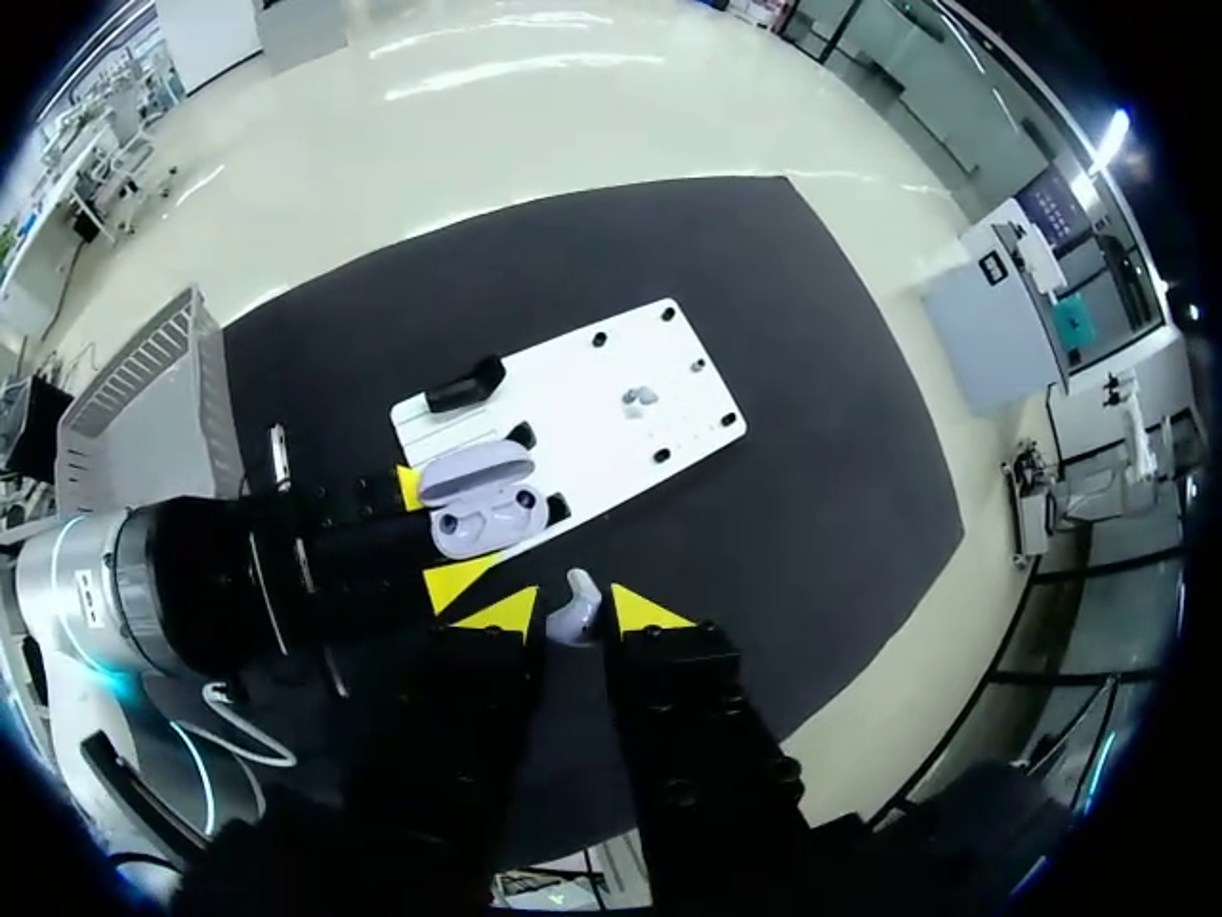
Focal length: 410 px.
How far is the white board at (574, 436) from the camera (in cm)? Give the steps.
Actual size ≈ 15.9 cm
Edge pixels: (533, 347), (608, 511)
Size in pixels = √((608 − 533)² + (511 − 347)²) = 180 px
Depth = focal length × actual size / size in pixels = 410 × 15.9 / 180 = 36.2 cm
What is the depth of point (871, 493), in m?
0.398
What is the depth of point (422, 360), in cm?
33.9
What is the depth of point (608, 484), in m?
0.339
